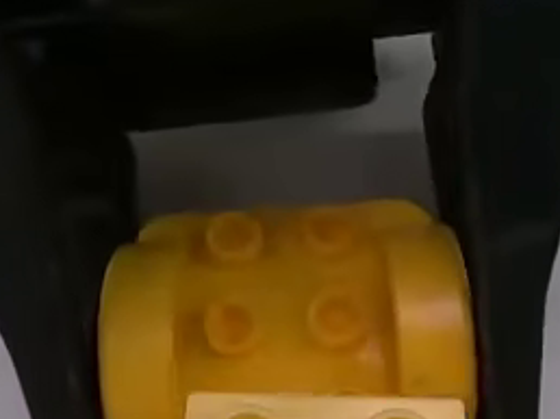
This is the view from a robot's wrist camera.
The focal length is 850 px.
| the spot at pixel (244, 189)/the spot at pixel (281, 283) closer to camera | the spot at pixel (281, 283) |
| measured depth of the spot at pixel (172, 111) | 15.1 cm |
| estimated depth of the spot at pixel (396, 51) | 19.7 cm |
| sensor-to-spot at pixel (133, 37) distance | 12.1 cm |
| distance from camera to the spot at pixel (385, 318) | 11.9 cm |
| depth of the spot at pixel (467, 44) | 10.5 cm |
